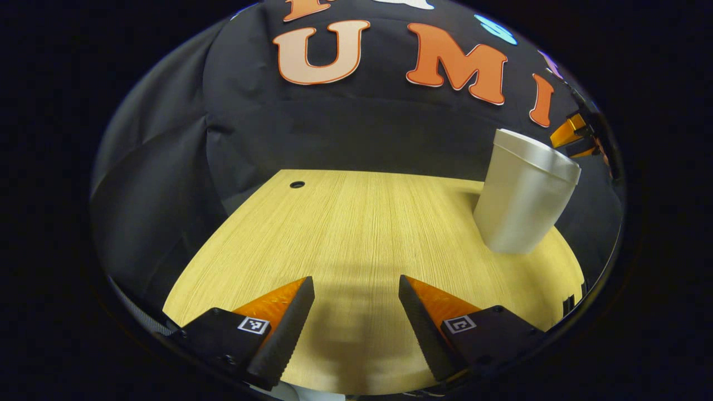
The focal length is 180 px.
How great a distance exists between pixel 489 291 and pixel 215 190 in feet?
2.799

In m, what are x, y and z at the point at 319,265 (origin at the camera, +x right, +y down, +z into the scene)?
(-0.063, 0.119, 0.282)

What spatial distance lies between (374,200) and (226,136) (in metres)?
0.595

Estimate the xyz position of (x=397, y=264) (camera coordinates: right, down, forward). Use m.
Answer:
(0.071, 0.120, 0.288)

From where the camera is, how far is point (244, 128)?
501 mm

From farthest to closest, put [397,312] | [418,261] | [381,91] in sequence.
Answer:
[381,91] > [418,261] > [397,312]

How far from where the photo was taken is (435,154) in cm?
55.4

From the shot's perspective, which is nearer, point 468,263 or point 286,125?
point 468,263

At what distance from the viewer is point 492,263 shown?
0.869 feet

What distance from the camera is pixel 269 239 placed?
1.070ft

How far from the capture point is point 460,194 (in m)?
0.514

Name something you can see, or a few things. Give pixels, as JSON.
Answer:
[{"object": "bin", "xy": [523, 195]}]

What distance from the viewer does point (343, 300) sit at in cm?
22.5

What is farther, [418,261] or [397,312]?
[418,261]

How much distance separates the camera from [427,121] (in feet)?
1.572

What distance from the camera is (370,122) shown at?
508mm

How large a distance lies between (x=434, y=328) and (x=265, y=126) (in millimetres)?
691

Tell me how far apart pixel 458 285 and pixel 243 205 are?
1.813ft
